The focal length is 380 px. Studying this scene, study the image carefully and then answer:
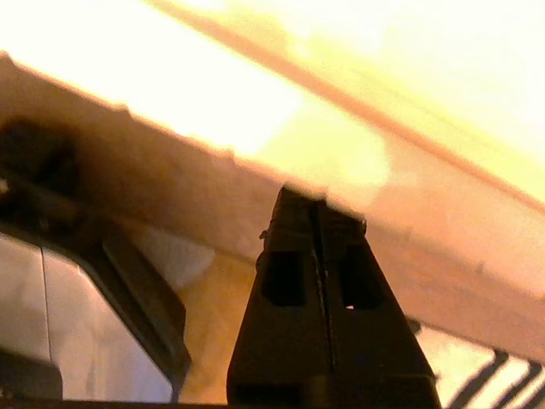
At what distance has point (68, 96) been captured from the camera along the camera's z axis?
0.454 m

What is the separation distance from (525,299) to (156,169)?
1.984ft

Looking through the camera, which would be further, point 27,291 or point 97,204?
point 97,204

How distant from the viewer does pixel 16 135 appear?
412 millimetres

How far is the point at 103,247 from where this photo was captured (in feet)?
0.955

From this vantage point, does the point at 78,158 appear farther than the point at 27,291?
Yes

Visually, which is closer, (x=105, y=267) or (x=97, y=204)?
(x=105, y=267)

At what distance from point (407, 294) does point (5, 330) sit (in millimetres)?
506

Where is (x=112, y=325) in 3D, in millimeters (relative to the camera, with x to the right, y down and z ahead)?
(-117, 89, 280)

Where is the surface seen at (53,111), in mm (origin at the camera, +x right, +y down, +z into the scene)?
(-261, -110, 458)

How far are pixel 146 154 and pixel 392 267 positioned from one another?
0.378 m

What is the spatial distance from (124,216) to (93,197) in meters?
0.045

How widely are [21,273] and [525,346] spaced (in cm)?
72.9

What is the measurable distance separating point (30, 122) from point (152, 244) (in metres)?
0.208

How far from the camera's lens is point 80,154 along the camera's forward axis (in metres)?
0.478

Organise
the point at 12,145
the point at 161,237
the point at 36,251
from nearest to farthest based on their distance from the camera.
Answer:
1. the point at 36,251
2. the point at 12,145
3. the point at 161,237

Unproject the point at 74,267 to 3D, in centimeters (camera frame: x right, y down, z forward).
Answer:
(-13.5, 4.3, 26.1)

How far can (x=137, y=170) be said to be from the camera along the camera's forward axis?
1.599 ft

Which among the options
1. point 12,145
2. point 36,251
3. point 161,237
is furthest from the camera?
point 161,237

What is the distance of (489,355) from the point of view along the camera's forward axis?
0.626 meters

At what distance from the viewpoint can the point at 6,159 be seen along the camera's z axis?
1.184 ft

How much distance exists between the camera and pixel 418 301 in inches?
23.14

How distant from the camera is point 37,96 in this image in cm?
45.1
